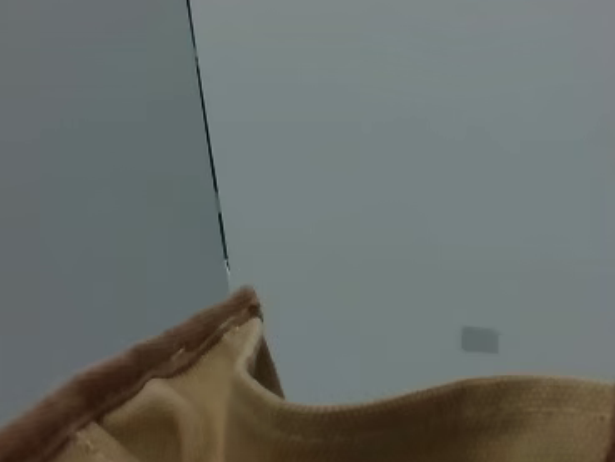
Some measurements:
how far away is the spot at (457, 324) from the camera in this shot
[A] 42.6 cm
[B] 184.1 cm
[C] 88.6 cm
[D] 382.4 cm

[C] 88.6 cm

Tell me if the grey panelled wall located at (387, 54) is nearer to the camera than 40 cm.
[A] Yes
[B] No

[B] No

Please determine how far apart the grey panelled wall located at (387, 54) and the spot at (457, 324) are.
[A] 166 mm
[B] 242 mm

[B] 242 mm

